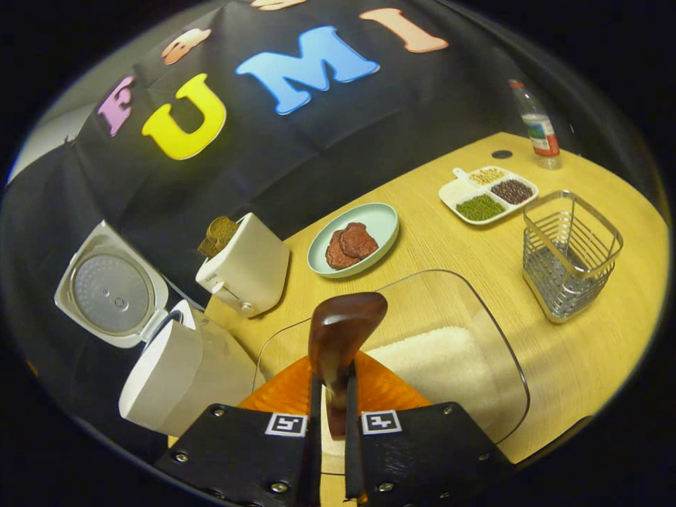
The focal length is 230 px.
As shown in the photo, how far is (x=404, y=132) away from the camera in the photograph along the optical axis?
0.563m

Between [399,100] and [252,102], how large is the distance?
45.0 centimetres

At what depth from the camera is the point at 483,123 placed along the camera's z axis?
1.607 feet

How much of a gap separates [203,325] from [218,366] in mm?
97

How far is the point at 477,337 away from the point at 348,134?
0.649 m

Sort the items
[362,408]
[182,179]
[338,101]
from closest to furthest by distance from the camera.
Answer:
[362,408] < [338,101] < [182,179]

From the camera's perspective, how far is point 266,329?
42.4 centimetres

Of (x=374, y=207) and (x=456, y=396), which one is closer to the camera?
(x=456, y=396)

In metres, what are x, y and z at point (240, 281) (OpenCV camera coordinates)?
(-0.191, 0.062, 0.413)

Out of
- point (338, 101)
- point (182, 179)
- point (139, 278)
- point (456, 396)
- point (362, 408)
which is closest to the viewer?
point (362, 408)

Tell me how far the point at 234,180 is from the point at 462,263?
72.3cm

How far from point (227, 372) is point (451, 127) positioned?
0.839 m

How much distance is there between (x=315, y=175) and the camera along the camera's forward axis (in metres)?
0.673

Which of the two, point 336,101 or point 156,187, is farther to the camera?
point 156,187

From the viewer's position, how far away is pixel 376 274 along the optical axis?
380 millimetres

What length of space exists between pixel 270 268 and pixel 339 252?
159mm

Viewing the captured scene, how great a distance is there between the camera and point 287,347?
34.7 centimetres

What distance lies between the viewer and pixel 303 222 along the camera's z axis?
0.773 m

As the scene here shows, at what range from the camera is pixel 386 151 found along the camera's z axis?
608 mm

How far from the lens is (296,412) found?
0.235 feet

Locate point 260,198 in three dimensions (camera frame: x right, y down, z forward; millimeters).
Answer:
(-264, -212, 720)

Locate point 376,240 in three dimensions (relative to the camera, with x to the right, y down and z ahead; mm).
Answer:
(78, -30, 455)

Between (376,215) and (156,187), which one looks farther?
(156,187)
